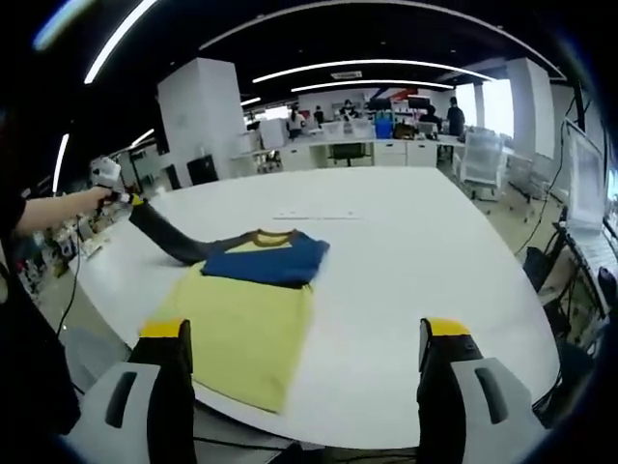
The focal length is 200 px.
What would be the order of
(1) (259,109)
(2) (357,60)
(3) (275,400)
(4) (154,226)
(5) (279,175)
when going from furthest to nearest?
(1) (259,109)
(2) (357,60)
(5) (279,175)
(4) (154,226)
(3) (275,400)

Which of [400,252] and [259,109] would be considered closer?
[400,252]

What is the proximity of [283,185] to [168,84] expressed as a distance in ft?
10.836

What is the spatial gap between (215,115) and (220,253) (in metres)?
2.964

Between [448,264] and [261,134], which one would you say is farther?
[261,134]

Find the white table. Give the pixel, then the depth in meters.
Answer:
[406,261], 0.408 meters

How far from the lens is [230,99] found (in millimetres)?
2812

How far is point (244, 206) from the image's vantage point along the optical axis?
850mm

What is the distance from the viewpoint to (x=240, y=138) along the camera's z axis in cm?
258.5

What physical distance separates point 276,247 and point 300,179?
0.614 m

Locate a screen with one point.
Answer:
(584, 185)

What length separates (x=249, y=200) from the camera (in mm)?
895

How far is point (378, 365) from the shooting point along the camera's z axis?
23.3cm

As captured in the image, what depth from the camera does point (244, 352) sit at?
28.3cm

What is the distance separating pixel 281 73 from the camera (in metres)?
4.131

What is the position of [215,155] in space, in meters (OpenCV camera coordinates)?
(-1.351, -1.168, 2.731)

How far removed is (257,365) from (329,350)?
11.5cm

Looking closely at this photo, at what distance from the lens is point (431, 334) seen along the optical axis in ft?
0.262

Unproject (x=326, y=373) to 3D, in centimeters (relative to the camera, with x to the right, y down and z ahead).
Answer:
(3.1, 20.0, 23.9)

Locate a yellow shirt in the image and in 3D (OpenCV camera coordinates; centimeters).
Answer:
(241, 333), at (-11.1, 17.8, 31.6)
